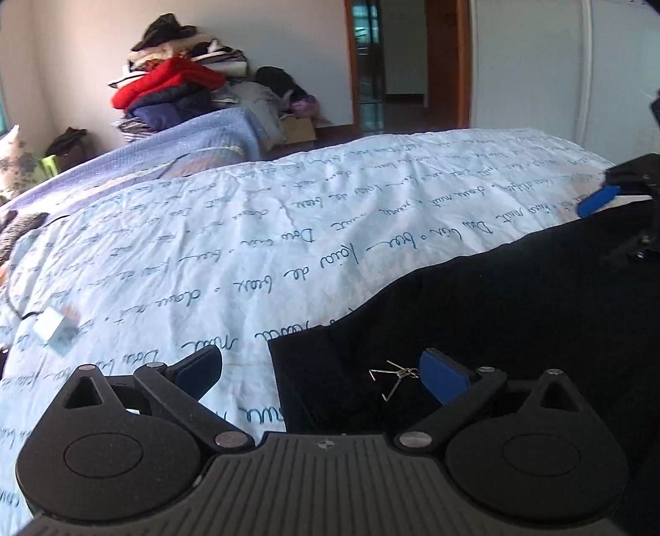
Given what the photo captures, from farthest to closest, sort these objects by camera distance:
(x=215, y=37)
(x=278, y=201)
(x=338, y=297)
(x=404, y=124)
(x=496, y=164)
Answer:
(x=404, y=124) → (x=215, y=37) → (x=496, y=164) → (x=278, y=201) → (x=338, y=297)

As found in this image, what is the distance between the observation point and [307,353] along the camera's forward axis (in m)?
0.226

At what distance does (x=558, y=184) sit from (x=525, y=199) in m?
0.122

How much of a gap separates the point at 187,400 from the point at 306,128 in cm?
219.6

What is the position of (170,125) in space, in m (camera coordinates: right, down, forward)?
(-0.853, -0.769, 1.414)

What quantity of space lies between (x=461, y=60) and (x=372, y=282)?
63.19 inches

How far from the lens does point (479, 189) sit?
423mm

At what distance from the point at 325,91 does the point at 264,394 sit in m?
2.503

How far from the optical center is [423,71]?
337.6 centimetres

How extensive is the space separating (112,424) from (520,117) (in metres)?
1.504

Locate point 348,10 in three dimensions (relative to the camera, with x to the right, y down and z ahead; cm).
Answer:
(15.2, -198.2, 181.3)

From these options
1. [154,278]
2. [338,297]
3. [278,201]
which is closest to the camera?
[338,297]

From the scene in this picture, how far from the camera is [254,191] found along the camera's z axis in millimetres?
466

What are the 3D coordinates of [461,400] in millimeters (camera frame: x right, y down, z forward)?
(36, 36, 74)

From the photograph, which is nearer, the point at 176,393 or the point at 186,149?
the point at 176,393

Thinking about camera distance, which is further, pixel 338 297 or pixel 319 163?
pixel 319 163

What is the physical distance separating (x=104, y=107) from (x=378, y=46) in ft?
10.796

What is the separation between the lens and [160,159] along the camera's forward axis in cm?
82.5

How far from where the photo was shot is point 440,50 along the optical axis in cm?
170.7

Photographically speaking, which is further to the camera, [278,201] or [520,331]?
[278,201]

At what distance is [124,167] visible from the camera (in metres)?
0.874

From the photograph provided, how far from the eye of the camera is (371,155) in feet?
1.779

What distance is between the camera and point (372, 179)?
46.4cm
